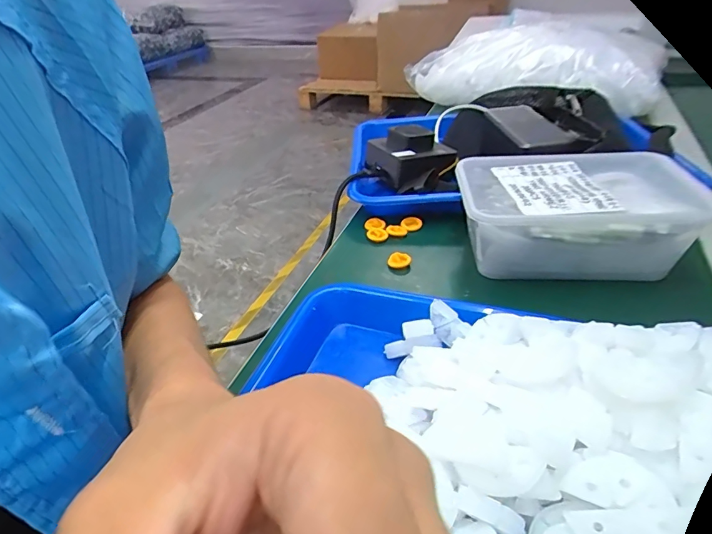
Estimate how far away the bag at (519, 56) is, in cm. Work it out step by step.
Edges: (404, 71), (661, 86)
True span ≈ 38.7 cm
Span in the image = √((661 - 404)² + (86 - 71)²) = 257 px
Focal length ≈ 460 px
Distance from the camera = focal length · true span / span in the image = 460 · 38.7 / 257 = 69.3 cm
